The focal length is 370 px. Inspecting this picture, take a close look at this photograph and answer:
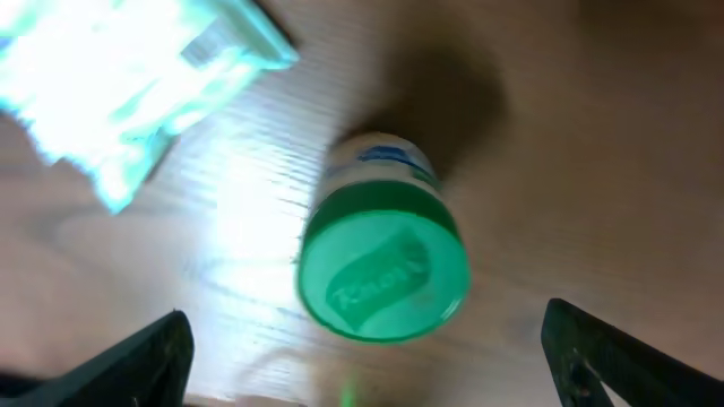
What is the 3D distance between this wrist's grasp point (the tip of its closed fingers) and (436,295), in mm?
52

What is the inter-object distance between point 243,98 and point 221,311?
0.155 metres

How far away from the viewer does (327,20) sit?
0.170m

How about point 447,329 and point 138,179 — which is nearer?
point 138,179

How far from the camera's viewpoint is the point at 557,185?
0.211 metres

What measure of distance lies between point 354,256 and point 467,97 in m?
0.108

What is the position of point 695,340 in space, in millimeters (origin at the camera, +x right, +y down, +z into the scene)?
(250, 103, 271)

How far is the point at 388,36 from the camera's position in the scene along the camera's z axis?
0.569ft

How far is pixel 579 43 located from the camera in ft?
0.571

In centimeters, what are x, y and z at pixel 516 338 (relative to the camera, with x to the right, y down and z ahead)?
(11.7, 10.2, 27.2)

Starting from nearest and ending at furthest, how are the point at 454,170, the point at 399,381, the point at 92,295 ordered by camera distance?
the point at 454,170 → the point at 92,295 → the point at 399,381

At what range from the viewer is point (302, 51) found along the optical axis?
177 mm

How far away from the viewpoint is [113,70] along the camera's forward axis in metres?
0.153

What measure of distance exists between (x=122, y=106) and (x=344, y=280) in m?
0.123

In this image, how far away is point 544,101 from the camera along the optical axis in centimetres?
18.7

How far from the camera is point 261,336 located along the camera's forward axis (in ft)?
0.897

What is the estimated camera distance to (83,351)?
284mm

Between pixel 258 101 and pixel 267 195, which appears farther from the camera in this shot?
pixel 267 195

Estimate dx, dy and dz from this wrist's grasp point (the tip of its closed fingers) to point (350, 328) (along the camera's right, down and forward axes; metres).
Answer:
(-0.003, 0.015, 0.051)

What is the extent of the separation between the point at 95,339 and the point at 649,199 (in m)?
0.393

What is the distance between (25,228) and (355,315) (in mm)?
228

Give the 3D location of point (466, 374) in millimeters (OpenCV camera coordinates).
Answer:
(87, 139, 293)

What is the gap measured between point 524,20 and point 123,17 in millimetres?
173

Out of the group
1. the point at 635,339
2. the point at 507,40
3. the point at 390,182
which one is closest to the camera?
the point at 635,339

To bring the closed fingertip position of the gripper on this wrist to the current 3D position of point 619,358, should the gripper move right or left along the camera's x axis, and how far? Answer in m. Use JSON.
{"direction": "right", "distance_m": 0.049}

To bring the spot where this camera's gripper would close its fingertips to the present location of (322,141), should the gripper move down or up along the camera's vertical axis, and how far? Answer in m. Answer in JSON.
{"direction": "up", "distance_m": 0.067}
